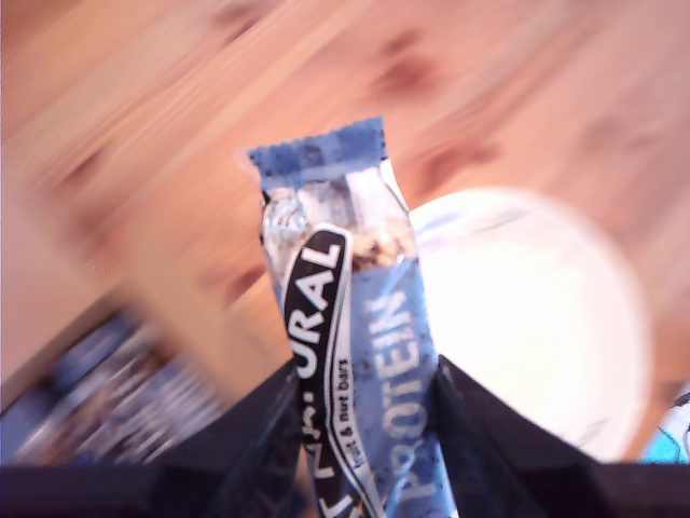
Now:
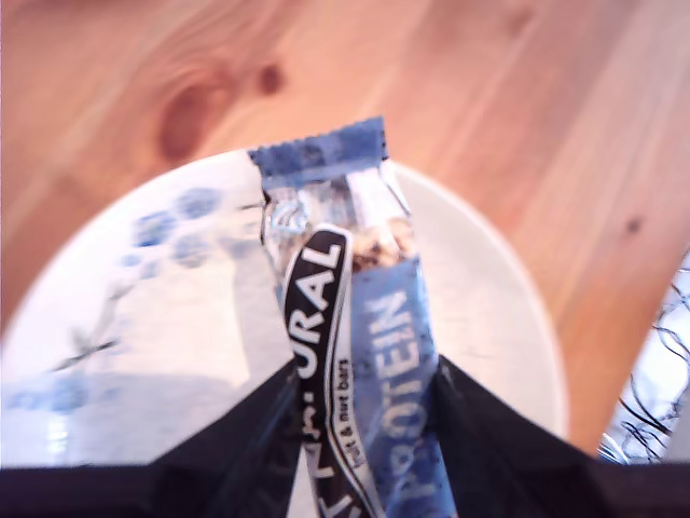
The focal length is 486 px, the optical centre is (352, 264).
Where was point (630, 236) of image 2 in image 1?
out of view
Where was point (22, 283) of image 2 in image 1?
hidden
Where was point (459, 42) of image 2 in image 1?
[664, 147]
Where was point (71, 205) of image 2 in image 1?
[428, 187]
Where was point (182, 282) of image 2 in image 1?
[483, 242]
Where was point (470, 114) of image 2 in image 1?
[663, 192]
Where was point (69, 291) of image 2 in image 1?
[439, 229]
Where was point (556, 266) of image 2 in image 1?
out of view
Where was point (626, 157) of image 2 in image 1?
out of view
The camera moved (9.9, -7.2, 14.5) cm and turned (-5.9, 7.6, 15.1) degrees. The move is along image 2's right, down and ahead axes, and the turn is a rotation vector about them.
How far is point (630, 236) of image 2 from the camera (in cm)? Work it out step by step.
Same point in image 1: out of view, so can't triangulate
Depth by eye ≈ 24.1 cm
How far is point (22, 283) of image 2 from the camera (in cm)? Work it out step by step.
Same point in image 1: hidden, so can't triangulate
Depth by eye ≈ 18.5 cm
